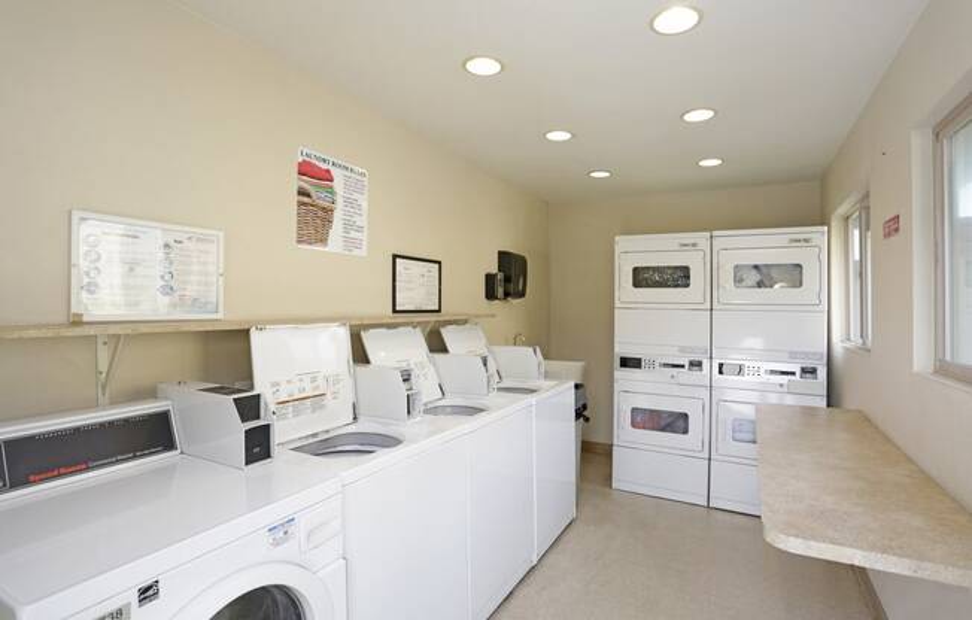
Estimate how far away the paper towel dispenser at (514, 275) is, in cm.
392.8
